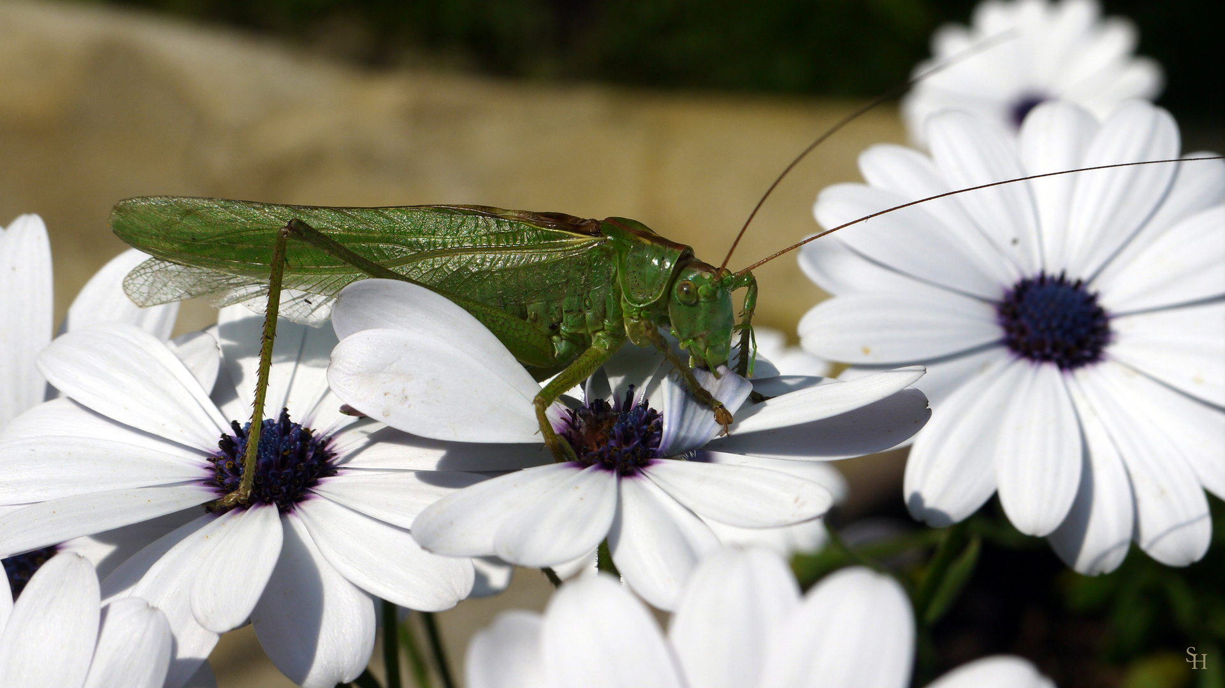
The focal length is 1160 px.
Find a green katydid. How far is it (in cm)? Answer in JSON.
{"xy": [471, 268], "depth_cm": 11.5}
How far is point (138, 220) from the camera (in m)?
0.113
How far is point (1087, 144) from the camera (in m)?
0.123
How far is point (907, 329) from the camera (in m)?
0.112
